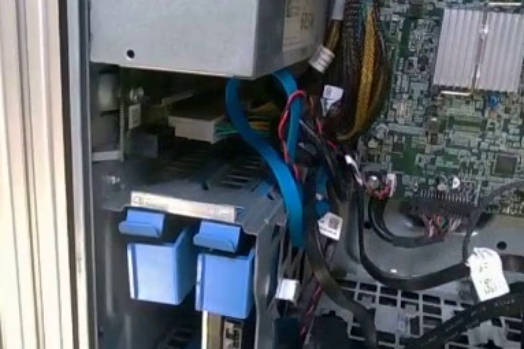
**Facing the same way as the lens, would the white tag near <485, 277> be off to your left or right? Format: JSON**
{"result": "right"}

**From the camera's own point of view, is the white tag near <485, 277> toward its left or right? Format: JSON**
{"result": "right"}

